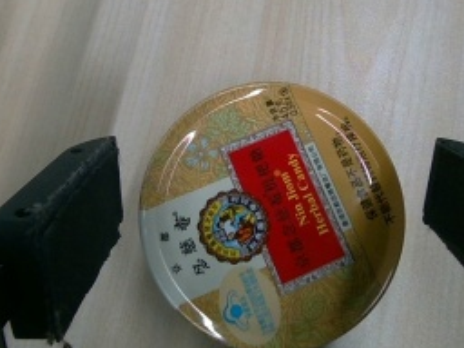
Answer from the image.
**how far away is the round emblem from the camera in this shot
[A] 10.1 centimetres
[B] 34.2 centimetres
[C] 62.8 centimetres
[D] 18.6 centimetres**
[A] 10.1 centimetres

**Ignore everything else; how wide is the round emblem?**
1.7 centimetres.

**How far is the round emblem at x=232, y=214 from the round tin at x=272, y=207?**
1.1 centimetres.

